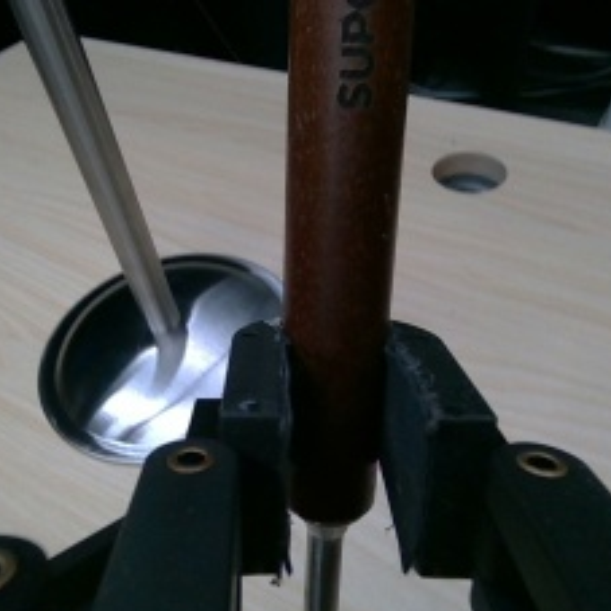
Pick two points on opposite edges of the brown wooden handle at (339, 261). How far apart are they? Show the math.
True size ≈ 1.6 cm
Edges: (285, 259), (390, 263)
Apparent size = √((390 - 285)² + (263 - 259)²) = 105 px
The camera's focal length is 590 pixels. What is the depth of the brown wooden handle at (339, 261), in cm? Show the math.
Depth = focal length · true size / apparent size = 590 · 1.6 / 105 = 9.0 cm
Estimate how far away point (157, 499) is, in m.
0.063
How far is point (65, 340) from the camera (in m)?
0.329
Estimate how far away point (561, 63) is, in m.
1.762
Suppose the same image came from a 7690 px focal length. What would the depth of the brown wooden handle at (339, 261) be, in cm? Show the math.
Depth = focal length · true size / apparent size = 7690 · 1.6 / 105 = 117.2 cm
